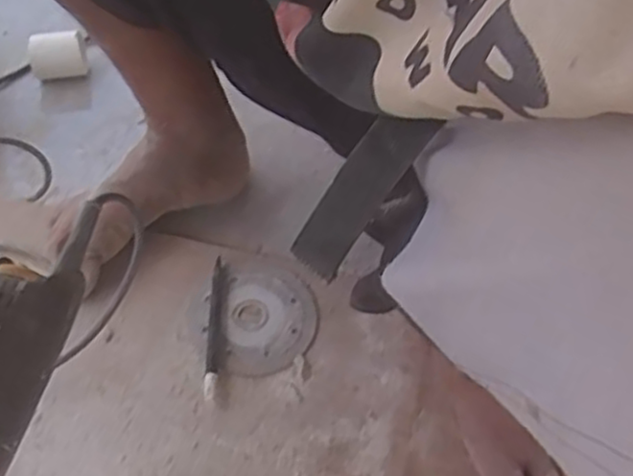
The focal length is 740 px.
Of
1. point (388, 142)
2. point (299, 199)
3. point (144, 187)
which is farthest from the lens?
point (299, 199)

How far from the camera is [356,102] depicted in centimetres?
29.1

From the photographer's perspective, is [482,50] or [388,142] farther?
[388,142]

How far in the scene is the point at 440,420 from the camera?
1.795 ft

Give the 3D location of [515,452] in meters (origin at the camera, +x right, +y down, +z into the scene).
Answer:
(0.134, 0.145, 0.522)

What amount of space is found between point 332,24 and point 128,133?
0.512m

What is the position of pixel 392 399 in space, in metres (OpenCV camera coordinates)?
(0.055, 0.118, 0.556)

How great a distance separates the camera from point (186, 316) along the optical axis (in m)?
0.589

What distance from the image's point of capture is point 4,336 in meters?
0.356

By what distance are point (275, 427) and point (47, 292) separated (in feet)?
0.725

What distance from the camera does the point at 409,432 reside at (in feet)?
1.783

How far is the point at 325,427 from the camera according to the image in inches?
21.26

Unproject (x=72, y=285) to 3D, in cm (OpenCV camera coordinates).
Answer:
(-13.3, 2.6, 39.4)

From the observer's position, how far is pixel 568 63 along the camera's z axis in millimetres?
171

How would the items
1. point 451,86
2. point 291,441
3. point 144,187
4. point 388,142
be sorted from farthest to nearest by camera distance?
point 144,187, point 291,441, point 388,142, point 451,86

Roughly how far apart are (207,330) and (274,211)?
161 mm

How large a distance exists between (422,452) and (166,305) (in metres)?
0.226

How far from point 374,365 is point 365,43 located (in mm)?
343

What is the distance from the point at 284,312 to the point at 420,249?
329 millimetres

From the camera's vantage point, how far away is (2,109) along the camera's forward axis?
2.440 feet

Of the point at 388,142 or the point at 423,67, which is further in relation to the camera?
the point at 388,142

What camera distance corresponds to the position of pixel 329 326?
1.935ft

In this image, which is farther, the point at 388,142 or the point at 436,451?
the point at 436,451
